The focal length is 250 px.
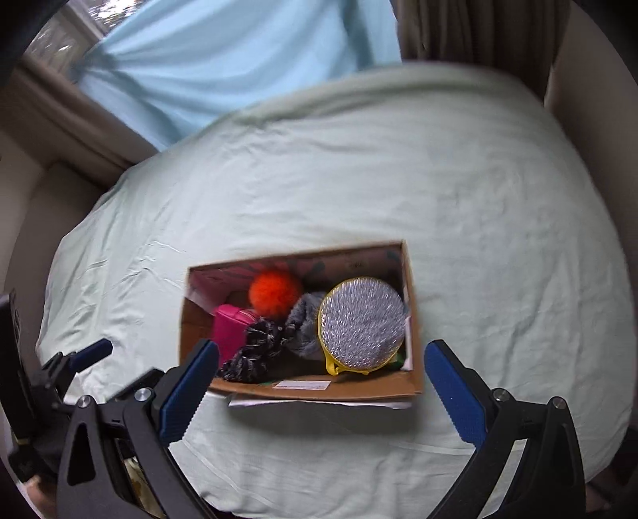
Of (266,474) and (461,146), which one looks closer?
(266,474)

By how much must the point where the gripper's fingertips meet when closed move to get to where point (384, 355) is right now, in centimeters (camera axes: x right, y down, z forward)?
(7.3, 5.7, 13.0)

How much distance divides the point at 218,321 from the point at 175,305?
0.211 m

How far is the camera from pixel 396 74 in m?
0.436

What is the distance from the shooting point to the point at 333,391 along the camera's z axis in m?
0.239

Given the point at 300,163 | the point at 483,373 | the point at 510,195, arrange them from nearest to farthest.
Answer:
1. the point at 483,373
2. the point at 510,195
3. the point at 300,163

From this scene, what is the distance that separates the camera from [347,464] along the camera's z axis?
10.40 inches

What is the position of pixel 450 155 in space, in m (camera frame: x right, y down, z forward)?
(0.246, -0.218, 0.371)

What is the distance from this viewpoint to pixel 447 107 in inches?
15.73

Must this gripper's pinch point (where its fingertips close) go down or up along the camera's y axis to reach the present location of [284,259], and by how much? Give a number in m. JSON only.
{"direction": "up", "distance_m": 0.052}

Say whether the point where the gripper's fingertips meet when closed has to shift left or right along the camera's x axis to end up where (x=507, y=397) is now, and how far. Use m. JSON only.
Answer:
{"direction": "right", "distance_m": 0.068}

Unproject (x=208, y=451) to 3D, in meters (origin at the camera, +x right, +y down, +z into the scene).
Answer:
(-0.201, 0.326, 0.323)

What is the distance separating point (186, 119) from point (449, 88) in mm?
1033

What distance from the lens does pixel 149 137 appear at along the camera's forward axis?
86.2 cm

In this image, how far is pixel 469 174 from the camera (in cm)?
34.7

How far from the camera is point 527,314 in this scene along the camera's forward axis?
0.253 meters

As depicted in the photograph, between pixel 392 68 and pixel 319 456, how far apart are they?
0.833 m

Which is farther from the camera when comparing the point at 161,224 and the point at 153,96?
the point at 153,96

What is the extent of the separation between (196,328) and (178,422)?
0.985 ft

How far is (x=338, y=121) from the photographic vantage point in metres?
0.481

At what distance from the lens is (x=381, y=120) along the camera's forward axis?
1.457ft

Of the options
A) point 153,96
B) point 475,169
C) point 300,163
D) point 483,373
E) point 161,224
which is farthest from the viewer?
point 153,96

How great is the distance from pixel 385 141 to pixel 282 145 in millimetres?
235

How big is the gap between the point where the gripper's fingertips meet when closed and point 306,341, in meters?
0.169

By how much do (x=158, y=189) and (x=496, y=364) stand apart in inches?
37.70

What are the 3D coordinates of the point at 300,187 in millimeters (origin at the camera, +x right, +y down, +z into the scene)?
(-35, -162, 448)

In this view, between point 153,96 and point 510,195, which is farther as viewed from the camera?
point 153,96
